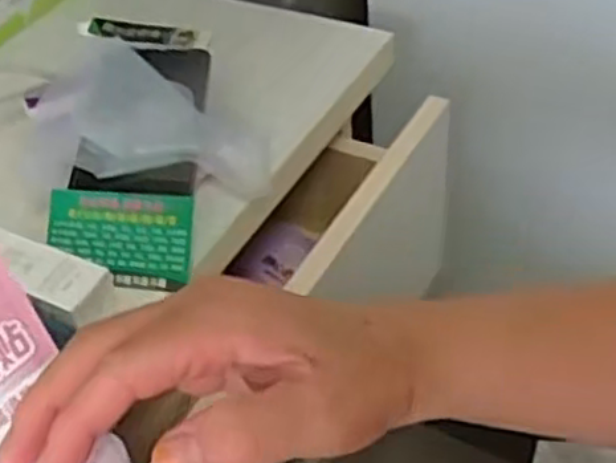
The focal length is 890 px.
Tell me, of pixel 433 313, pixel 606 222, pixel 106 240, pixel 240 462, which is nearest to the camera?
pixel 240 462

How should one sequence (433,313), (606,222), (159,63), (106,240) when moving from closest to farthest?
(433,313), (106,240), (159,63), (606,222)

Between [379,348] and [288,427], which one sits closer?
[288,427]

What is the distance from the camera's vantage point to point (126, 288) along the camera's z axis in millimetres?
492

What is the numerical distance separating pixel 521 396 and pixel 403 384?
2.67 inches

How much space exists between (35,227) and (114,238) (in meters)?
0.07

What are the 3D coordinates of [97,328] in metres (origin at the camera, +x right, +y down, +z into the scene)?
(-0.070, 0.032, 0.293)

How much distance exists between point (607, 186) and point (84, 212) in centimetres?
43.9

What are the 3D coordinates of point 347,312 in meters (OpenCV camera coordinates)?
(0.013, 0.027, 0.307)

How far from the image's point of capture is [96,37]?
0.66 m

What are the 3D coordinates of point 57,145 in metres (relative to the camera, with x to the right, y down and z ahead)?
(-0.156, -0.054, 0.541)

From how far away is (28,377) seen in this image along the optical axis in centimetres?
29.4

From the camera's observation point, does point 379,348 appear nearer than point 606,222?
Yes

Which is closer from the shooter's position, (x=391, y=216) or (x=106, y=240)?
(x=106, y=240)

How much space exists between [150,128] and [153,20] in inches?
6.78

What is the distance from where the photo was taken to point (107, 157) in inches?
20.57

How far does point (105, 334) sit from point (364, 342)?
0.09m

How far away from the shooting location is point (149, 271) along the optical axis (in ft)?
1.61

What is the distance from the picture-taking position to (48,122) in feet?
1.83

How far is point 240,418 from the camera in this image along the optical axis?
264mm

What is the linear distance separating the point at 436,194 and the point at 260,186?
0.29 m

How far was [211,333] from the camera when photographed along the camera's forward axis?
278 millimetres

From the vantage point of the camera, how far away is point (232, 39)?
2.265ft
